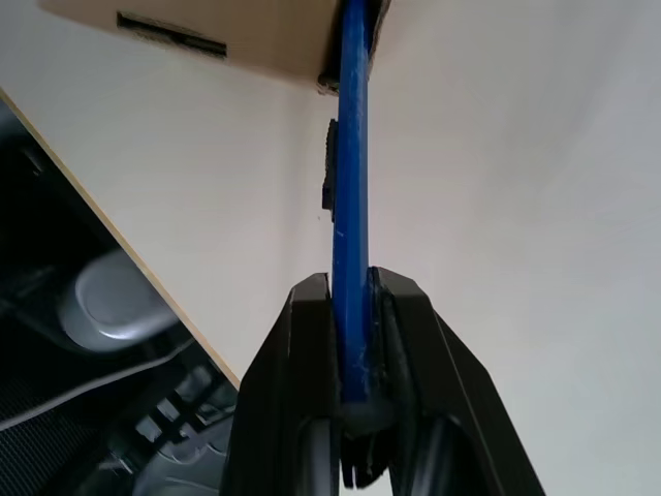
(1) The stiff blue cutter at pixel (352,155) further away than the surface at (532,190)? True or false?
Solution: false
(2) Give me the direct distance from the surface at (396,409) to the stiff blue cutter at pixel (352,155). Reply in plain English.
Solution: Around 52 mm, point to point.
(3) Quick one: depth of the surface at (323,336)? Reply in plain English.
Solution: Roughly 68 mm.
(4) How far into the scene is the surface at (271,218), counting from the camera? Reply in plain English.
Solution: Somewhere near 192 mm.
